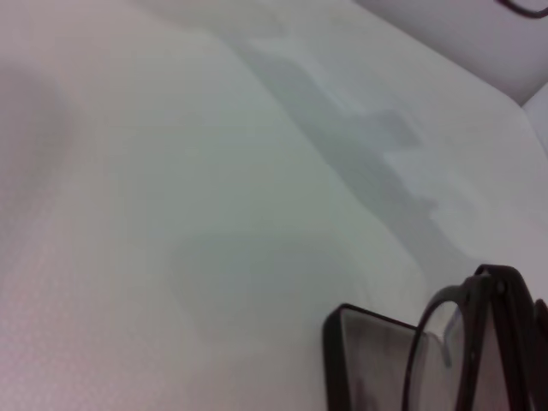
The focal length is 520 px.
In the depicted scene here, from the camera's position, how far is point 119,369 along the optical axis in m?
0.19

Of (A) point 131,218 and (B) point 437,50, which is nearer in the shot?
(A) point 131,218

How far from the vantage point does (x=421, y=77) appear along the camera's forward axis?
0.53 m

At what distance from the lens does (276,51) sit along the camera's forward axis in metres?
0.40

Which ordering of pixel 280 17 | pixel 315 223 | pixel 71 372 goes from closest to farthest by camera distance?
pixel 71 372 < pixel 315 223 < pixel 280 17

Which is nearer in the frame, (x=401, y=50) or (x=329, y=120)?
(x=329, y=120)

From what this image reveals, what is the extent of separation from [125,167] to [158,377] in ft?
0.34

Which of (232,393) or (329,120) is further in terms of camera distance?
(329,120)

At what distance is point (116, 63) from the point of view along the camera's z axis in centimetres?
29.5

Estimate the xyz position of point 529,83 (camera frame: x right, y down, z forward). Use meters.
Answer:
(0.281, -0.139, 0.589)

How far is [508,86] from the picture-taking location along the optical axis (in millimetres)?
593

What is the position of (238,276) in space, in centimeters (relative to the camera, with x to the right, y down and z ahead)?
(-2.0, 3.3, 24.7)

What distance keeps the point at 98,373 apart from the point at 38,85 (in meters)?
0.15

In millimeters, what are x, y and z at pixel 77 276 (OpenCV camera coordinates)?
(-80, 27, 206)

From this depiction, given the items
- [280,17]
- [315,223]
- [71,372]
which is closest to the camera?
[71,372]

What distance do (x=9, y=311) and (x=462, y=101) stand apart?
1.582ft

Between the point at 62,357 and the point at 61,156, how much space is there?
0.309 feet

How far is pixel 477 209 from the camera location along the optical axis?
1.332 feet

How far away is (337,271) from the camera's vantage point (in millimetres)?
283

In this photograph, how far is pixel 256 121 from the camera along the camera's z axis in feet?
1.08

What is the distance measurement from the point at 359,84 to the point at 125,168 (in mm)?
251

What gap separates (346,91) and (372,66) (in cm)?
7.2

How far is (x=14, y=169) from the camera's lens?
219 mm
